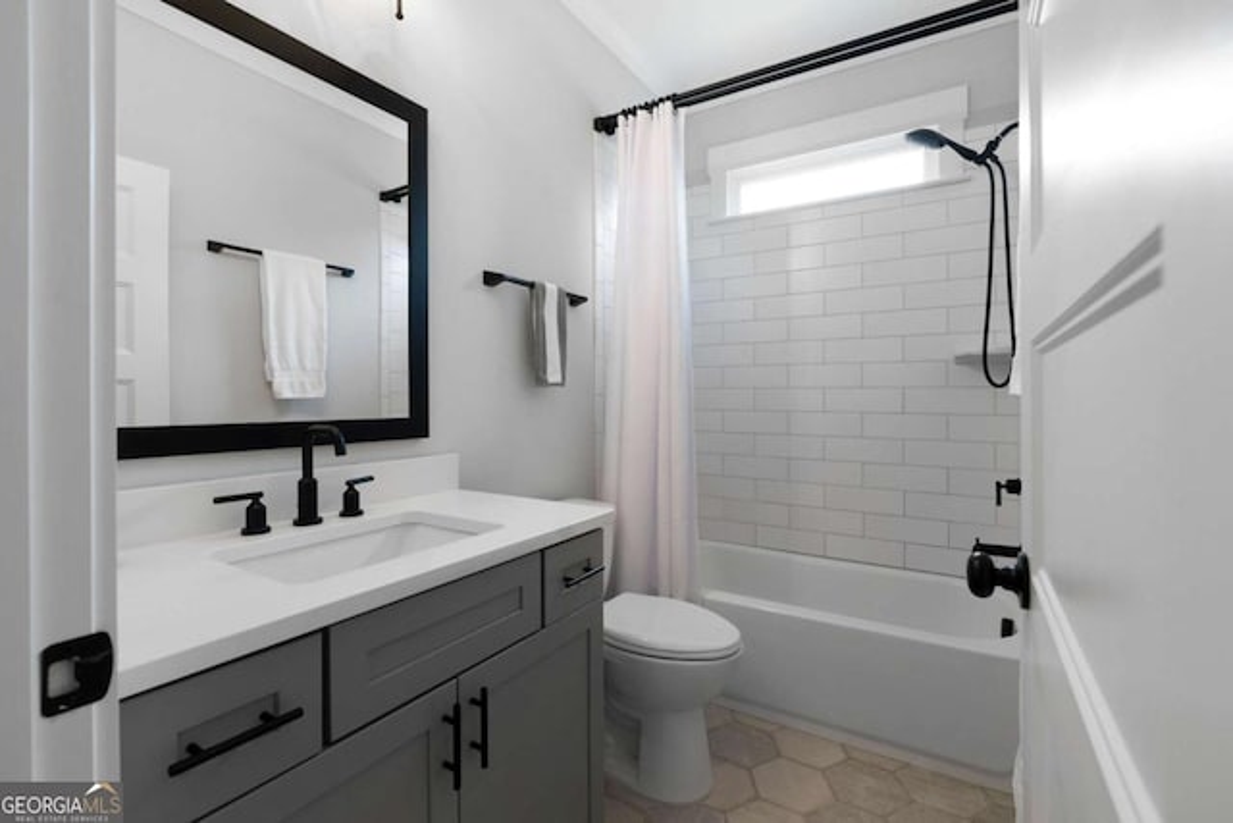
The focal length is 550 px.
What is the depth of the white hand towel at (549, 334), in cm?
195.7
